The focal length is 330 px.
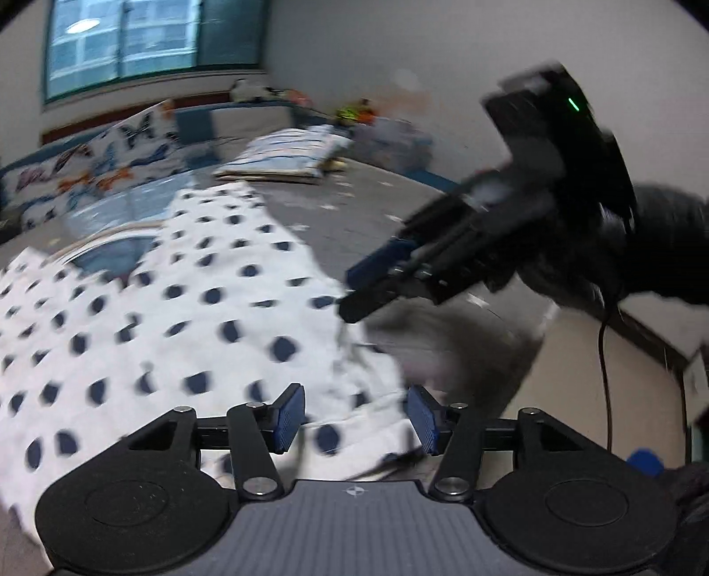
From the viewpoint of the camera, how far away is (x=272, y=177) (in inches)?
21.43

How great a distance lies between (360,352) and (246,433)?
15.6cm

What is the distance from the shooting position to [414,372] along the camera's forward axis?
0.775ft

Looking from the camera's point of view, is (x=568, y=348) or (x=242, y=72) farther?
(x=242, y=72)

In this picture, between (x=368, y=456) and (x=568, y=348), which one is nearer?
(x=368, y=456)

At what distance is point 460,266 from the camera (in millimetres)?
156

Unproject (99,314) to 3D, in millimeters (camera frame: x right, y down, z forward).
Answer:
(-227, 5, 229)

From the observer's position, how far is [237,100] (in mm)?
1946

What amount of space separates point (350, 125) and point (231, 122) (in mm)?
806

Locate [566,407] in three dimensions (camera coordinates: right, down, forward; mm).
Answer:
(834, 386, 1058)

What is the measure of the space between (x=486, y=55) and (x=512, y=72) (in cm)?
17.9

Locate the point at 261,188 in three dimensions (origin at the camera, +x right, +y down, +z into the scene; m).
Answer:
(-0.157, -0.203, 0.514)

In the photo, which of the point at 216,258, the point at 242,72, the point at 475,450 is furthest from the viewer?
the point at 242,72

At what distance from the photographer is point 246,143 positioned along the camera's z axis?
74.90 inches

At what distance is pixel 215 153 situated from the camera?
1.865m

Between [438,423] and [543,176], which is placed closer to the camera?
[438,423]

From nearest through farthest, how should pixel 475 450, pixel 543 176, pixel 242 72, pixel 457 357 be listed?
1. pixel 475 450
2. pixel 543 176
3. pixel 457 357
4. pixel 242 72

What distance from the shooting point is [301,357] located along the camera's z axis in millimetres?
214

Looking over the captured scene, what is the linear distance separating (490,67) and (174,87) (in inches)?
91.56

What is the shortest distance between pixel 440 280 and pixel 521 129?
109 millimetres

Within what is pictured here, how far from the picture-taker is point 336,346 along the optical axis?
22.9 cm

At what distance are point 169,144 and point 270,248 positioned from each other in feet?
6.019

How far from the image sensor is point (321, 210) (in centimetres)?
45.6
